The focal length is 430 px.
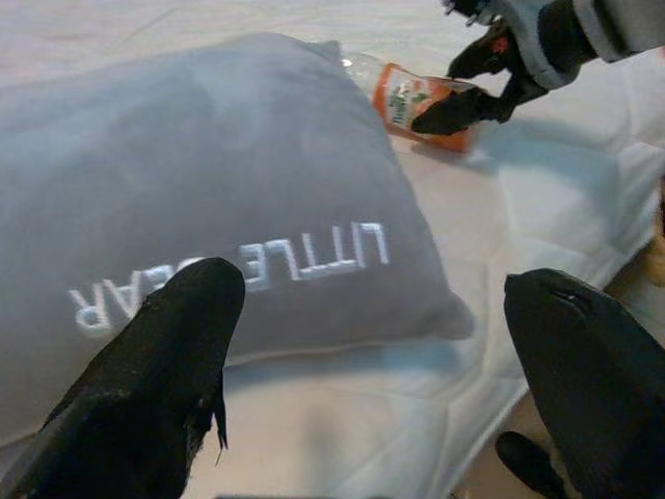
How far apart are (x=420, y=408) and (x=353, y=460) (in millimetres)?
55

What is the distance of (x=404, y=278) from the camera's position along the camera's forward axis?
227 mm

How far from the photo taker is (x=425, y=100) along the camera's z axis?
361 mm

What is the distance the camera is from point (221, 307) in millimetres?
87

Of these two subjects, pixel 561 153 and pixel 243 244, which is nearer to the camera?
pixel 243 244

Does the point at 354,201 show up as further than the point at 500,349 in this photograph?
No

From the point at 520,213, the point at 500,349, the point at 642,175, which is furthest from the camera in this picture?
the point at 642,175

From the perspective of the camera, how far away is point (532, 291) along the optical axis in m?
0.09

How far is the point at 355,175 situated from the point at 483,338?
161mm

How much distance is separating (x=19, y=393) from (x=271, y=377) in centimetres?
13.2

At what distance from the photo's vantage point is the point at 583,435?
0.07 metres

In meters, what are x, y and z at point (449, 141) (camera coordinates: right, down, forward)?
(0.100, -0.094, 0.368)

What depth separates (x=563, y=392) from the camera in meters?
0.08

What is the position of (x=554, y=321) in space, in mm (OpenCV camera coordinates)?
(42, 13, 81)

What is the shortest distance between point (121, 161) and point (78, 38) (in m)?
0.52

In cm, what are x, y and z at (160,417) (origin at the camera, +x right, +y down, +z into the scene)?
(-2.5, 2.4, 6.3)

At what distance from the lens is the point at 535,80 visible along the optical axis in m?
0.29

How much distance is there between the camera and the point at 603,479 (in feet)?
0.22

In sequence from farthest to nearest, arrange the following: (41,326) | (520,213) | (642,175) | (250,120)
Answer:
(642,175) → (520,213) → (250,120) → (41,326)

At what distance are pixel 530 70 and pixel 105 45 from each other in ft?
1.80

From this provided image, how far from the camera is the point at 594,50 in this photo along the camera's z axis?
0.26 metres

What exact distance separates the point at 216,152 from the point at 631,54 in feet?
0.80

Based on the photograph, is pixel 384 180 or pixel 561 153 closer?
pixel 384 180
